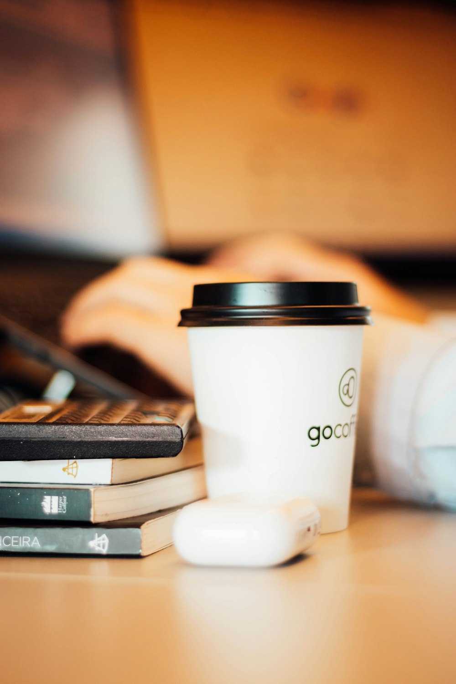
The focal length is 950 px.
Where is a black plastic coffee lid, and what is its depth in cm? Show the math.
Location: (275, 304)
Edges: (180, 313), (369, 307)
Size in pixels = √((369 − 180)² + (313 − 307)²) = 189 px
Real size ≈ 8.1 cm
Depth = focal length × real size / size in pixels = 950 × 8.1 / 189 = 40.7 cm
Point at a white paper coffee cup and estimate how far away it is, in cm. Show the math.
Location: (278, 388)
Edges: (261, 283), (323, 531)
Size in pixels = √((323 − 261)² + (531 − 283)²) = 256 px
Real size ≈ 11.2 cm
Depth = focal length × real size / size in pixels = 950 × 11.2 / 256 = 41.6 cm
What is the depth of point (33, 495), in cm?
39.7
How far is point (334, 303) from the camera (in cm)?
41.0
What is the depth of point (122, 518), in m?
0.403
